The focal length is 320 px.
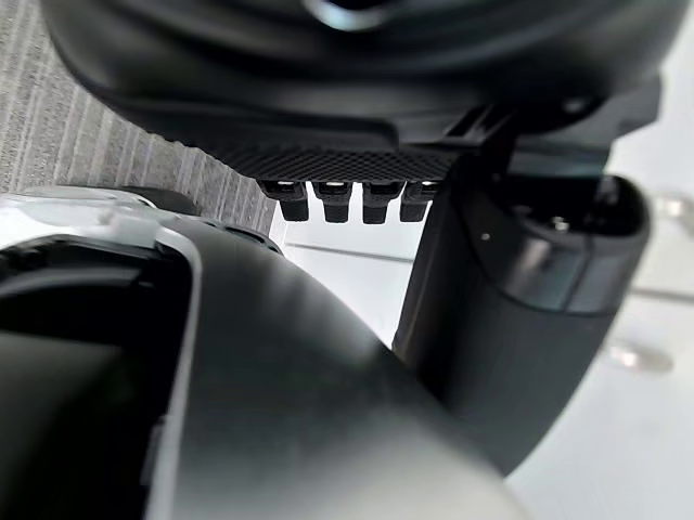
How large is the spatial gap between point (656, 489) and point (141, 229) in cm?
20.3

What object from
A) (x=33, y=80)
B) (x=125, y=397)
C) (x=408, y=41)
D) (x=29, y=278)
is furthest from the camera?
(x=33, y=80)

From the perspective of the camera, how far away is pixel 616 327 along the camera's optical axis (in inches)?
5.43

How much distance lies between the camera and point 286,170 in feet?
0.267

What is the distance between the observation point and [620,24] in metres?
0.037

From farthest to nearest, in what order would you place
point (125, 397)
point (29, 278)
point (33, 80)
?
point (33, 80) → point (29, 278) → point (125, 397)

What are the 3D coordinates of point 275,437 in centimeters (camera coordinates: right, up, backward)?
(-1.2, -2.2, -4.4)

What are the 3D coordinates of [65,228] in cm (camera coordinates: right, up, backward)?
(-10.0, 1.7, -10.6)

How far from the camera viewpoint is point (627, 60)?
1.60 inches

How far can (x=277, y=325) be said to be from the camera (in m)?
0.063

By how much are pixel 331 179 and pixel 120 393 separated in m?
0.068

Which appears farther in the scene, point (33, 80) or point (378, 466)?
point (33, 80)

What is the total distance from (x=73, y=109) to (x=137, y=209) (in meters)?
0.531

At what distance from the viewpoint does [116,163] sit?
0.485 m

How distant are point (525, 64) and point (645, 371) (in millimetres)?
142

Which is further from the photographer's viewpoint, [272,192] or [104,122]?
[104,122]

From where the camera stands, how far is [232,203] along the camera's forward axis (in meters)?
0.580

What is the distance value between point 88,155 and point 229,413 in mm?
605

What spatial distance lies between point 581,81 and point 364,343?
55 mm

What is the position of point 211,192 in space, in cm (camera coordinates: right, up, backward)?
(-26.3, 15.0, -56.0)

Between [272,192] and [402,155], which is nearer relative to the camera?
[402,155]

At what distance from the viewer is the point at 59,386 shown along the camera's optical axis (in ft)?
0.199

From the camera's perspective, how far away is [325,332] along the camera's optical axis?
2.60 inches
